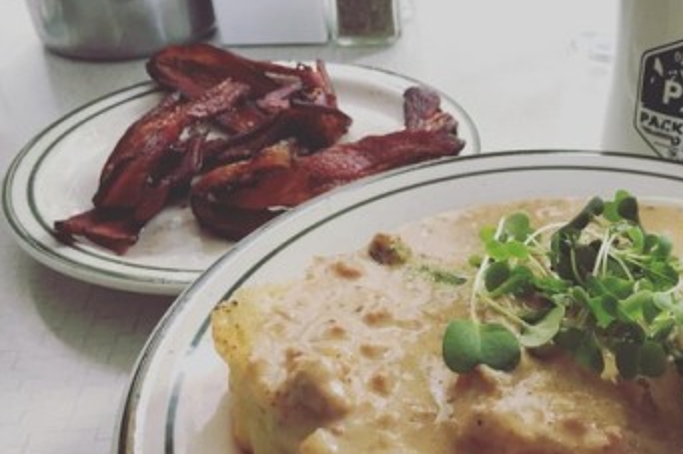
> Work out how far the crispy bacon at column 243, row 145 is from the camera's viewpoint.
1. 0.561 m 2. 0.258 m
1. 0.561 m
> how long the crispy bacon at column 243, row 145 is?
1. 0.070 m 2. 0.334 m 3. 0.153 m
3. 0.153 m
